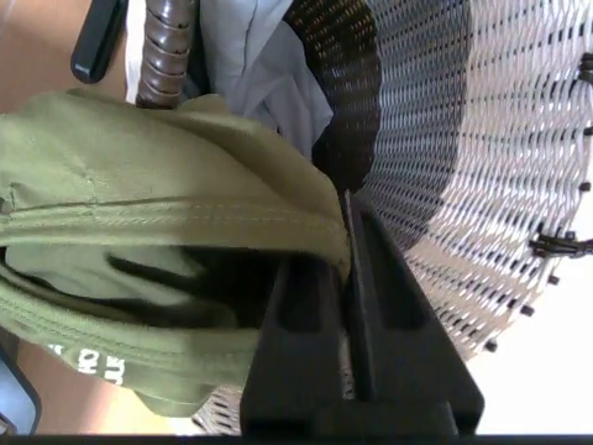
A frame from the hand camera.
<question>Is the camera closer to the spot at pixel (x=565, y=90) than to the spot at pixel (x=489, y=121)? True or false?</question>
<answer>True</answer>
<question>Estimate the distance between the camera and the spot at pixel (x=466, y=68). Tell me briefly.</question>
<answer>Somewhere near 378 millimeters.</answer>
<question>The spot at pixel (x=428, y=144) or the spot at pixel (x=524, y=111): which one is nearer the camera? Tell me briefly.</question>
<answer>The spot at pixel (x=524, y=111), it seems.</answer>
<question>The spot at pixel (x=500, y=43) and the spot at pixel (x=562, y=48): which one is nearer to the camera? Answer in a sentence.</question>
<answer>Pretty sure it's the spot at pixel (x=562, y=48).</answer>
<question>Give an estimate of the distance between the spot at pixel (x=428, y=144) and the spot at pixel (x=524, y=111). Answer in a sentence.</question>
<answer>They're about 114 millimeters apart.</answer>
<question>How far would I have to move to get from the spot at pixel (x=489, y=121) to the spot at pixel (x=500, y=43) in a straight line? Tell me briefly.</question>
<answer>Straight line: 65 millimeters.</answer>
